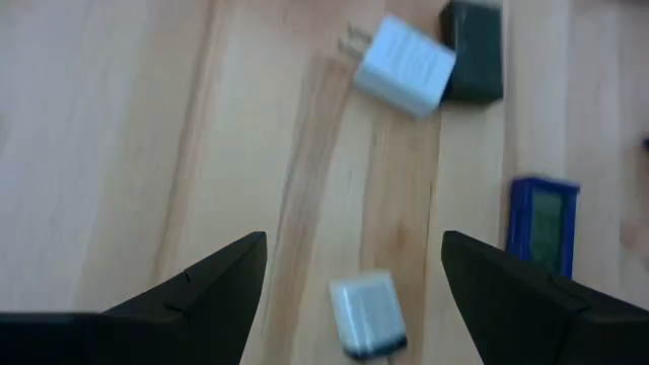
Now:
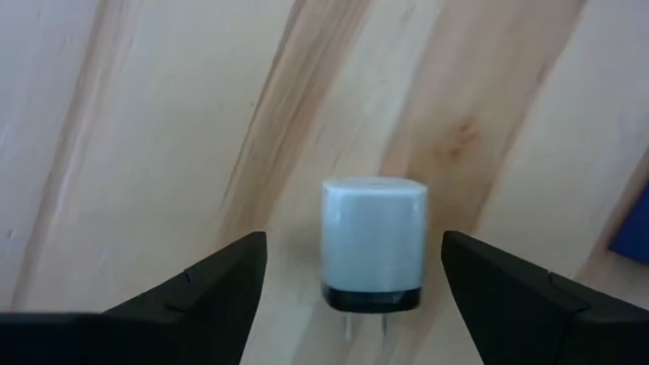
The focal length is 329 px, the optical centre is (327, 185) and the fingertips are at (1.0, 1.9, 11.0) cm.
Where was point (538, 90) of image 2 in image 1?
[433, 197]
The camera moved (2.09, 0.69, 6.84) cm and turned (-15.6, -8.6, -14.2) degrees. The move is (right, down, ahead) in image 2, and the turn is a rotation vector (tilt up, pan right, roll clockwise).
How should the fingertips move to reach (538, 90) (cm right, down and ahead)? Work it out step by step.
In image 1: (433, 197)
Lens distortion: small
Without the rotation = (433, 197) rotated by (15.6, 8.6, 14.2) degrees = (498, 139)
Shift in y = 139 - 90 = 49 px
Pixels from centre = 139 - 185 = -46 px
Depth = (focal length * move down - pixels from centre * move ahead) / shift = (329 * 0.69 - (-46) * 6.84) / 49 = (227.01 - (-314.64)) / 49 = 541.65 / 49 = 11.1 cm
Right of the camera = (x - centre x) * depth / focal length = (538 - 327) * 11.1 / 329 = 7.1 cm
Down from the camera = (y - centre y) * depth / focal length = (90 - 185) * 11.1 / 329 = -3.2 cm
From the fingertips = (right, down, depth) - fingertips = (7.1, -3.2, 11.1) - (1.0, 1.9, 11.0) = (6.1, -5.1, 0.1) cm
Would closing now pinch that exact spot? no
